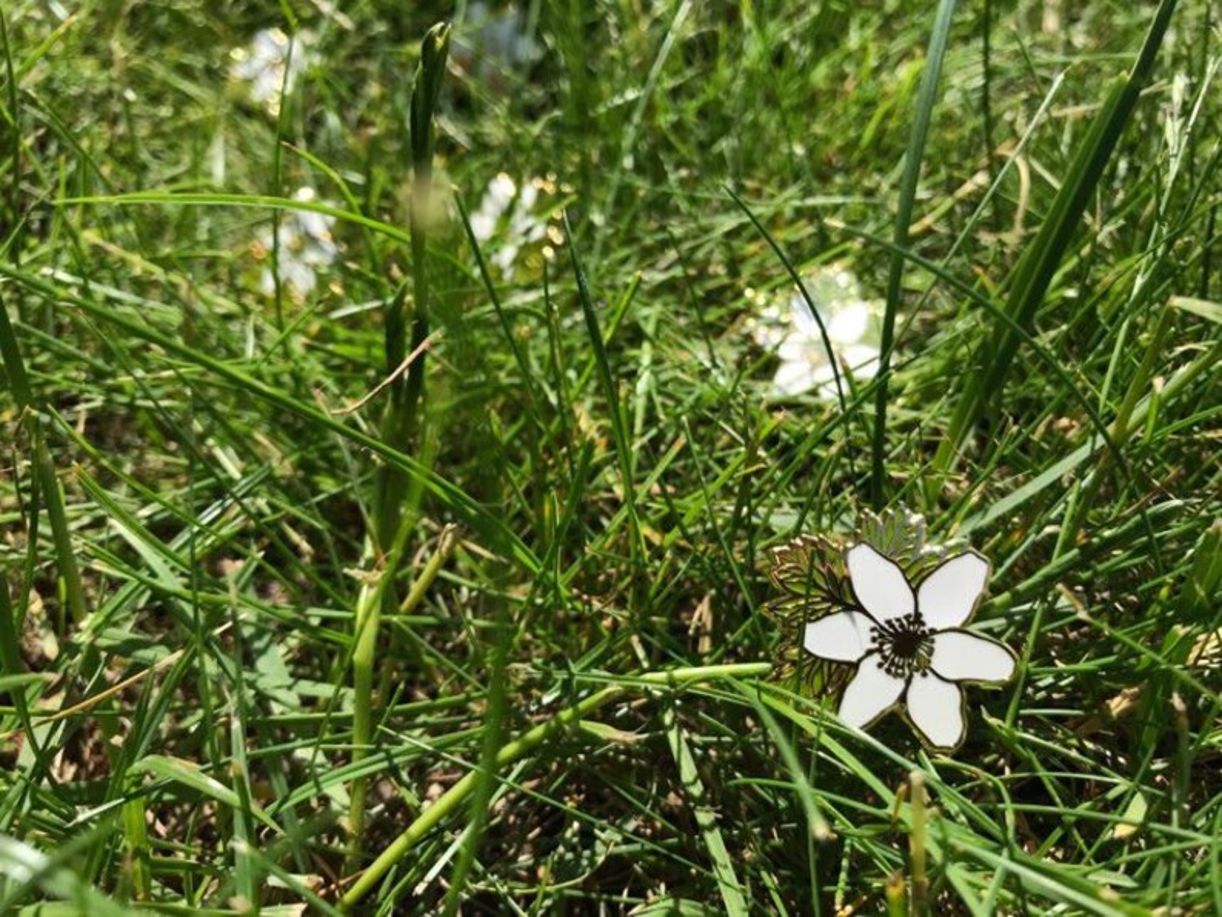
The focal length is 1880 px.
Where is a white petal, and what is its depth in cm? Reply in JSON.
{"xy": [970, 657], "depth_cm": 23.1}
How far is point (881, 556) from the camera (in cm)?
23.2
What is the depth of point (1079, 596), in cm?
25.6
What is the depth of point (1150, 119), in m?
0.304
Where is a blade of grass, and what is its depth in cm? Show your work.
Location: (397, 430)
Endpoints: (354, 866), (440, 23)
Size in pixels = √((440 − 354)² + (866 − 23)²) = 847 px
Actual size ≈ 11.1 cm
Depth = focal length × actual size / size in pixels = 1880 × 11.1 / 847 = 24.6 cm
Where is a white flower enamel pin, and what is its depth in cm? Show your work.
Location: (885, 626)
Endpoints: (777, 550), (1002, 682)
Size in pixels = √((1002 − 777)² + (682 − 550)²) = 261 px
Actual size ≈ 3.2 cm
Depth = focal length × actual size / size in pixels = 1880 × 3.2 / 261 = 23.0 cm
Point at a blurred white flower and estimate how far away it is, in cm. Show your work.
Location: (808, 340)
Endpoints: (773, 385), (861, 288)
Size in pixels = √((861 − 773)² + (385 − 288)²) = 131 px
Actual size ≈ 2.1 cm
Depth = focal length × actual size / size in pixels = 1880 × 2.1 / 131 = 30.1 cm
